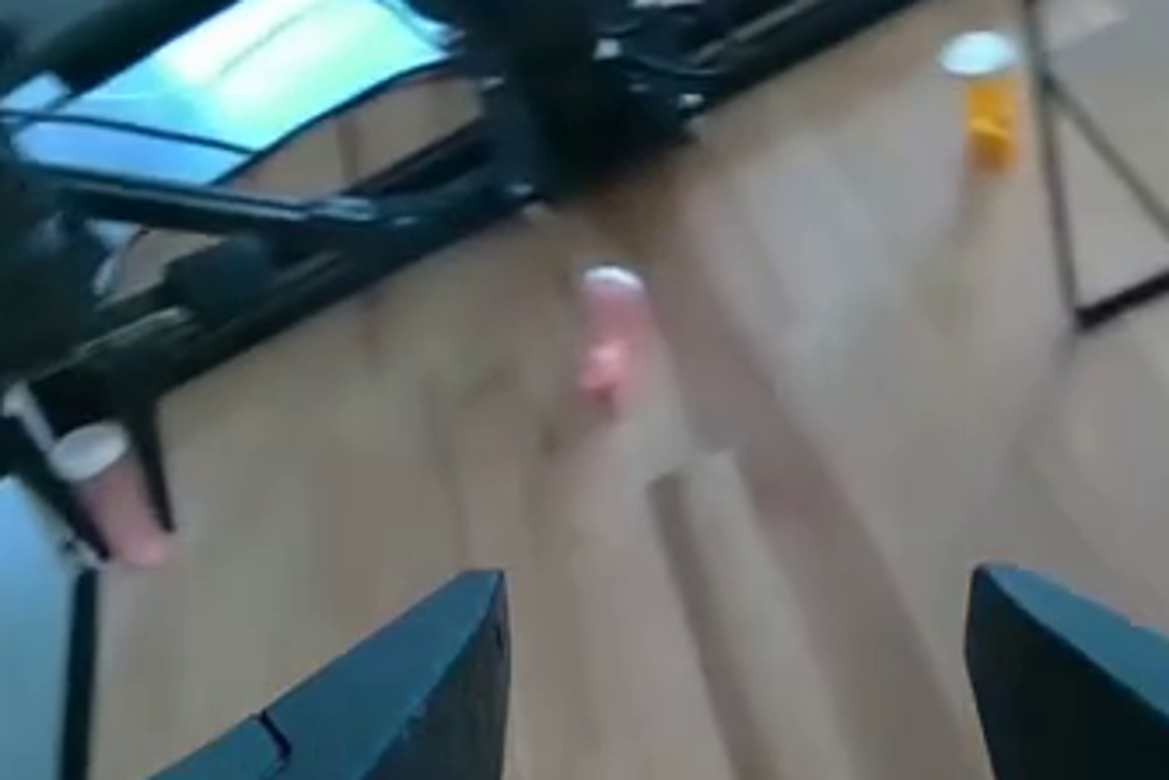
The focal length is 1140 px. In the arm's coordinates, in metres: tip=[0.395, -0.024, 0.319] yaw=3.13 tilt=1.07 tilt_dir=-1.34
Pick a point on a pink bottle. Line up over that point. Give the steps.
Pink bottle: pixel (92, 463)
Spot straight below the gripper: below the image
Error right in the image ~ -0.296 m
Error up in the image ~ 0.189 m
Image right, in the arm's axes = (cos(yaw), sin(yaw)) = (cos(3.13), sin(3.13)) = (-1.000, 0.012)
Image up, in the arm's axes = (-sin(yaw), cos(yaw)) = (-0.012, -1.000)
Move = error right * image right + error up * image up = -0.296 * (-1.000, 0.012) + 0.189 * (-0.012, -1.000) = (0.294, -0.193) m
Target = tip + move = (0.395, -0.024) + (0.294, -0.193) = (0.689, -0.217) m
Distance to move = sqrt(0.294**2 + (-0.193)**2) = 0.352 m
Lined up to begin with (within 0.02 m)? 0.352 >= 0.02, so no
